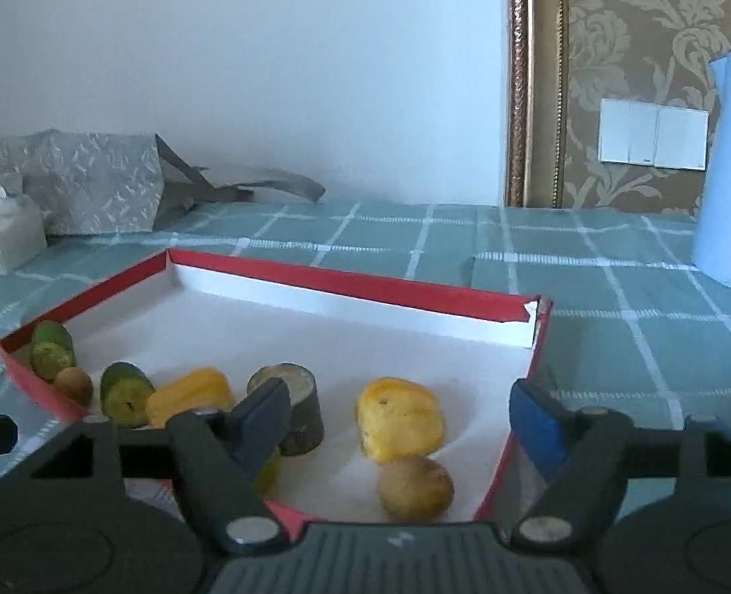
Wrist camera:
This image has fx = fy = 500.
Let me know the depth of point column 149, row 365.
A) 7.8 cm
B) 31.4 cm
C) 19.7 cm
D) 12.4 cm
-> B
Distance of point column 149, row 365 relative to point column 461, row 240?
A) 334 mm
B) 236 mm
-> A
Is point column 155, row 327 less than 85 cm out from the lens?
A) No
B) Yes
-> B
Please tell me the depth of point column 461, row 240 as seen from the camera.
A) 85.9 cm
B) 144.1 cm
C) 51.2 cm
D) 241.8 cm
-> C
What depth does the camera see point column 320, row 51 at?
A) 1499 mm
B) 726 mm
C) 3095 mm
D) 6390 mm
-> B
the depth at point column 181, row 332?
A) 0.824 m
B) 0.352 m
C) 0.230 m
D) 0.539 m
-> B
